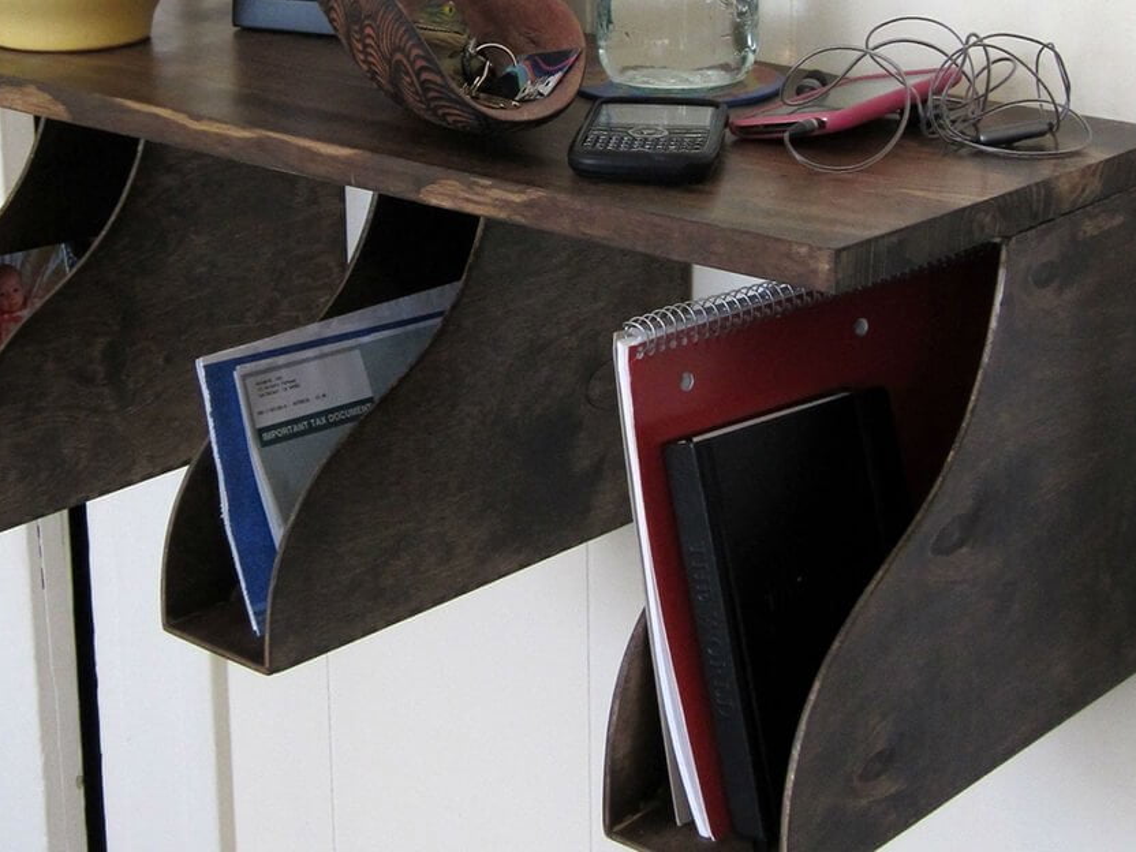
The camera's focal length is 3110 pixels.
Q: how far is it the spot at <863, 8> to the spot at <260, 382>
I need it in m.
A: 0.4 m.
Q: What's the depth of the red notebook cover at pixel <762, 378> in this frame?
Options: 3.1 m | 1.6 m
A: 1.6 m
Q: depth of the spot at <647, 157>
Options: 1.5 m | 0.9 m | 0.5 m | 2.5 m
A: 1.5 m
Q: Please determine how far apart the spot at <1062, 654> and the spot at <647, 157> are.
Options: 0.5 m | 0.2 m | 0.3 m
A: 0.3 m
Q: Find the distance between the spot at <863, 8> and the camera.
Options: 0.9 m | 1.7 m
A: 1.7 m
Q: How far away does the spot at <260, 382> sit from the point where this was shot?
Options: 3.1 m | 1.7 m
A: 1.7 m
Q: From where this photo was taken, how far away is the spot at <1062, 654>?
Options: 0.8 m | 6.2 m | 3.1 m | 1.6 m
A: 1.6 m
